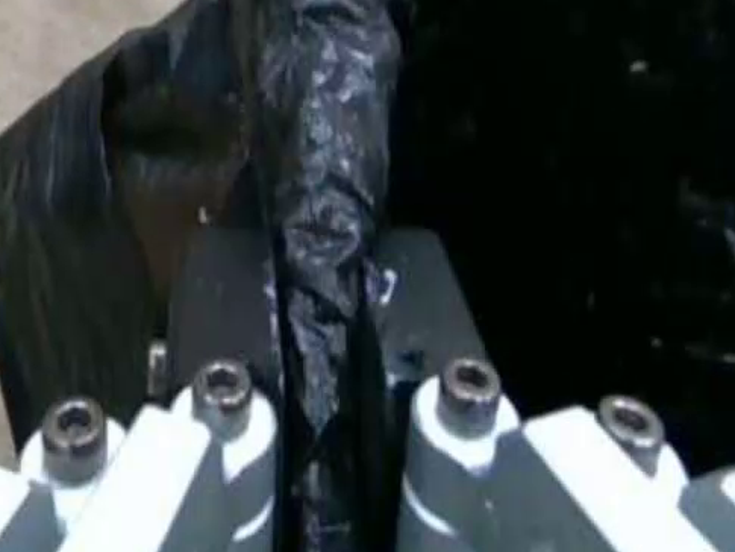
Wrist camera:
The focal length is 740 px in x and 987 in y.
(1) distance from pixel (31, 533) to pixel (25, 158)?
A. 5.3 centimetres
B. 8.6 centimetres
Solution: B
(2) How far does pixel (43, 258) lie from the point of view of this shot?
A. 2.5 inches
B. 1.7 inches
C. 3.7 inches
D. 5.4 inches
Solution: D
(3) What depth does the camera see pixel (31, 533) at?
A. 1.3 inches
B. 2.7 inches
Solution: B
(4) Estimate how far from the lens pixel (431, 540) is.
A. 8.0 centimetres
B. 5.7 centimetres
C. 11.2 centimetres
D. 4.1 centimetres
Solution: A
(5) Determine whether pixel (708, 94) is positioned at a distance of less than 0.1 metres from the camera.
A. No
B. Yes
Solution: A
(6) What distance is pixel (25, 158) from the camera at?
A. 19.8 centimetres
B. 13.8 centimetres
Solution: B
